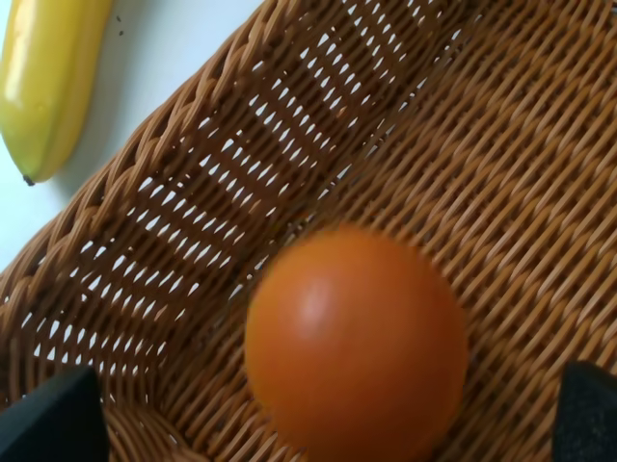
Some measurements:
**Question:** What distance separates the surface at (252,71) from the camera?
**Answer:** 18.0 centimetres.

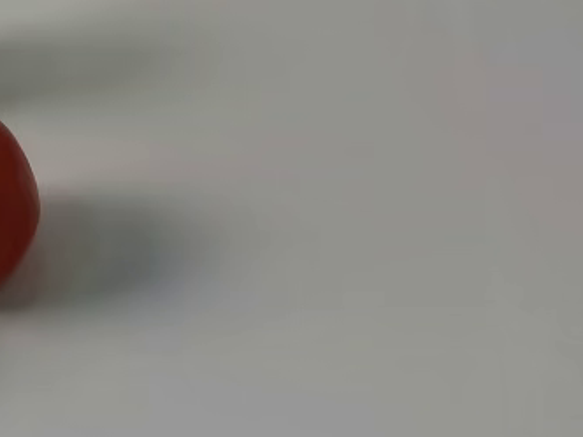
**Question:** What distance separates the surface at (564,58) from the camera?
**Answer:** 58.9 centimetres.

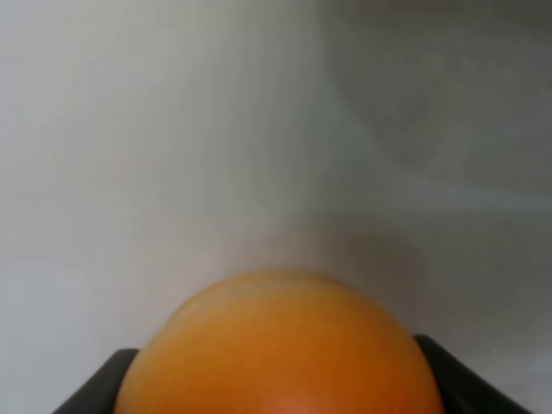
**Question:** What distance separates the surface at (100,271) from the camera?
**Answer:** 12.6 centimetres.

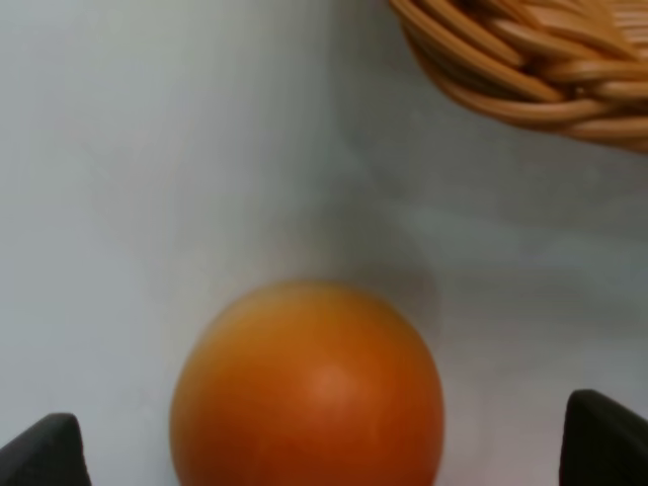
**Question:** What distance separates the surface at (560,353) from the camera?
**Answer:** 18.8 centimetres.

